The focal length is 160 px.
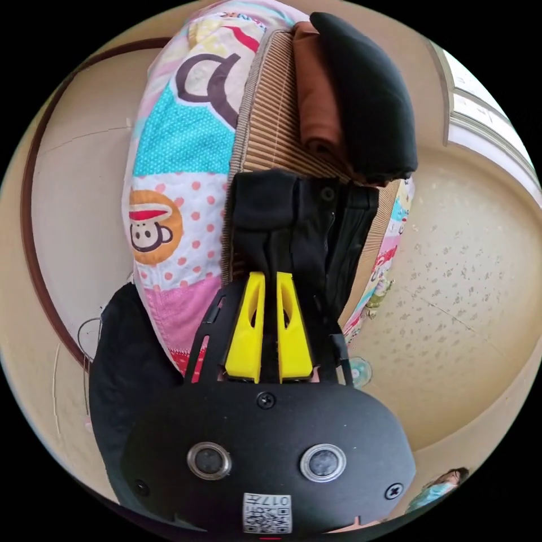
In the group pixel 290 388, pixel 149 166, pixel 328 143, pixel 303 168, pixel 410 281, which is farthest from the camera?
pixel 410 281

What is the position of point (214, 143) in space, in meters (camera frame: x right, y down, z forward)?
(-0.049, -0.112, 0.100)

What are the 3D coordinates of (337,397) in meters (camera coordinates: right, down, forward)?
(0.024, 0.044, 0.046)

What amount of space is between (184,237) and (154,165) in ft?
0.226

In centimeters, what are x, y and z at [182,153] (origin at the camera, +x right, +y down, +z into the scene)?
(-7.1, -9.7, 9.0)

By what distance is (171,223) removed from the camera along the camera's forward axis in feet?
0.386

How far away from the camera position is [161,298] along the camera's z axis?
0.149m

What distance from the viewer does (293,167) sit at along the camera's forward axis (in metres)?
0.158

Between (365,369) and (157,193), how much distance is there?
1.686 meters

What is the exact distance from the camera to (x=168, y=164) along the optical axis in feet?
0.291

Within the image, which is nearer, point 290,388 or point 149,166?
point 290,388

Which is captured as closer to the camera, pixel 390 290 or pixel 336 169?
pixel 336 169

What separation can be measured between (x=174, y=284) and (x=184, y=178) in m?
0.103

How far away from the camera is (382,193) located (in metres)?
0.396

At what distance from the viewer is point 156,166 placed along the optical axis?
84mm

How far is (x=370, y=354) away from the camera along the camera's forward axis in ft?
4.245

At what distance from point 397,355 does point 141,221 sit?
1766 mm

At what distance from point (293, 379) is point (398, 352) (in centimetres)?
164.1

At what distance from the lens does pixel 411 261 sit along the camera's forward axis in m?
0.893

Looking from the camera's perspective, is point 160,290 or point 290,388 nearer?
point 290,388

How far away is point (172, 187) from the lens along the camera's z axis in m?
0.102

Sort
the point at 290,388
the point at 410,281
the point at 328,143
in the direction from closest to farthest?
the point at 290,388, the point at 328,143, the point at 410,281

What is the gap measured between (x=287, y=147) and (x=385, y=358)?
1.746 m
